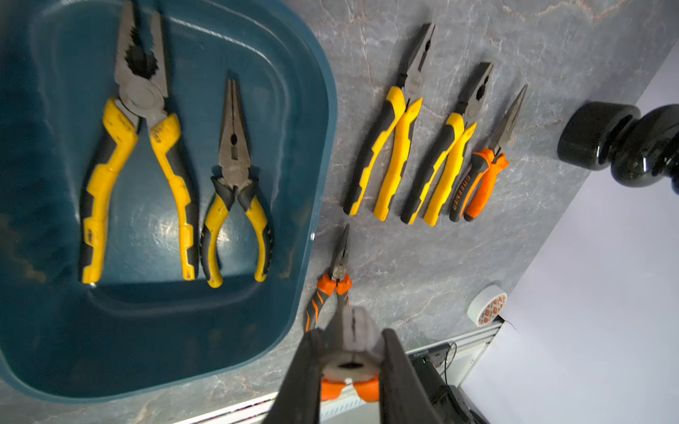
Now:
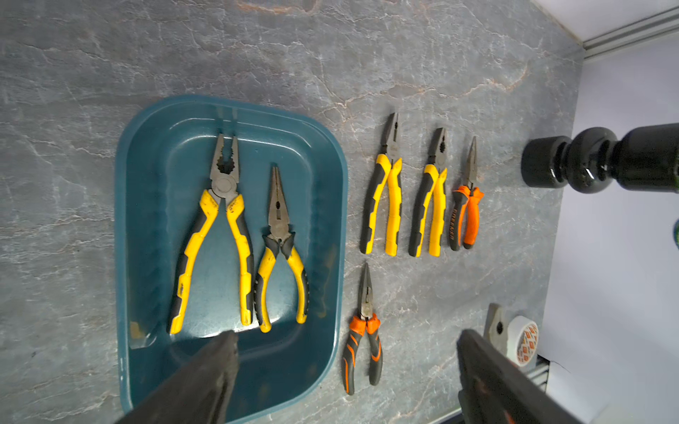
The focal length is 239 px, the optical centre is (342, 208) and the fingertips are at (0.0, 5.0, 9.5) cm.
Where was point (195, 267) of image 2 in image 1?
[111, 207]
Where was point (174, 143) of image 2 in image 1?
[44, 3]
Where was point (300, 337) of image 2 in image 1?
[257, 294]
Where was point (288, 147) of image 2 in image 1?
[255, 49]
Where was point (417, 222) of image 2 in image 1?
[420, 186]
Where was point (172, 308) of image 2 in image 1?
[82, 255]
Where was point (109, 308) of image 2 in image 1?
out of view
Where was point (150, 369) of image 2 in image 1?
[60, 315]
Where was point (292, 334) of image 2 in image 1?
[248, 289]
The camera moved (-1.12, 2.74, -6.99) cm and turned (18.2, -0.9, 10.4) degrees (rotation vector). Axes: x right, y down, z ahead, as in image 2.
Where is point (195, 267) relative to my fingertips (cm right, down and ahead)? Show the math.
In image 1: (111, 207)
Lens distortion: small
With the camera's turn undone = (111, 207) rotated by (-18.2, 0.9, -10.4) degrees = (111, 330)
Shift in x = 111 - 195 = -84 px
Pixels from centre = 111 - 342 = -231 px
Depth = (focal length * move right - pixels from centre * move ahead) / shift = (239 * (-1.12) - (-231) * (-6.99)) / (-84) = (-267.68 - 1614.69) / (-84) = -1882.37 / (-84) = 22.4 cm
Right of the camera ~ -13.8 cm
Down from the camera ~ 5.1 cm
From the fingertips = (right, down, depth) - fingertips = (-13.8, 5.1, 22.4) - (0.0, 5.0, 9.5) = (-13.8, 0.1, 12.9) cm
Between the fingers? no
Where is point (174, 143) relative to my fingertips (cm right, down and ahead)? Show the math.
In image 1: (44, 3)
Lens distortion: small
With the camera's turn undone = (44, 3) rotated by (-18.2, 0.9, -10.4) degrees = (77, 155)
Shift in x = 77 - 174 = -97 px
Pixels from centre = 77 - 342 = -265 px
Depth = (focal length * move right - pixels from centre * move ahead) / shift = (239 * (-1.12) - (-265) * (-6.99)) / (-97) = (-267.68 - 1852.35) / (-97) = -2120.03 / (-97) = 21.9 cm
Right of the camera ~ -15.5 cm
Down from the camera ~ -5.7 cm
From the fingertips = (right, down, depth) - fingertips = (-15.5, -5.7, 21.9) - (0.0, 5.0, 9.5) = (-15.5, -10.7, 12.4) cm
Between the fingers? no
